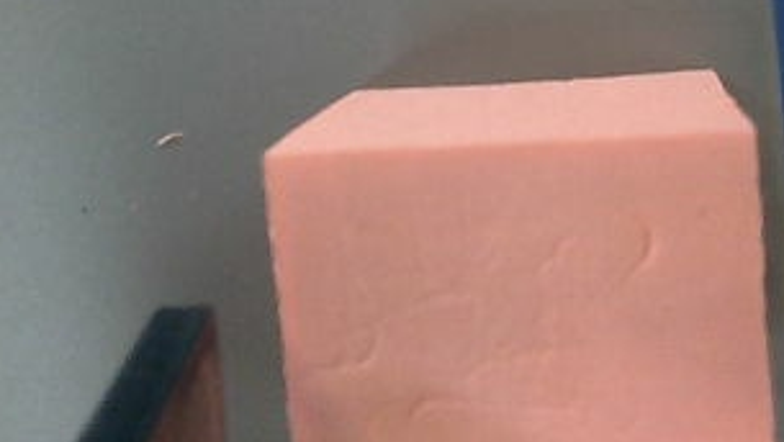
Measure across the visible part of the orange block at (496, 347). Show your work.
Real size: about 5.9 cm
Opposite edges: (287, 364), (764, 327)
Size in the image = sqrt((764 - 287)^2 + (364 - 327)^2) = 478 px
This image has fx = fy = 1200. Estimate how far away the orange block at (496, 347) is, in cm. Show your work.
Depth = focal length * real size / size in the image = 1200 * 5.9 / 478 = 14.8 cm
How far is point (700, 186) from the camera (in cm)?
14.5
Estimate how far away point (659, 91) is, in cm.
18.6
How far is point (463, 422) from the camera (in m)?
0.150
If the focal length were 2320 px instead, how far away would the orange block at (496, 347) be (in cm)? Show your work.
Depth = focal length * real size / size in the image = 2320 * 5.9 / 478 = 28.6 cm
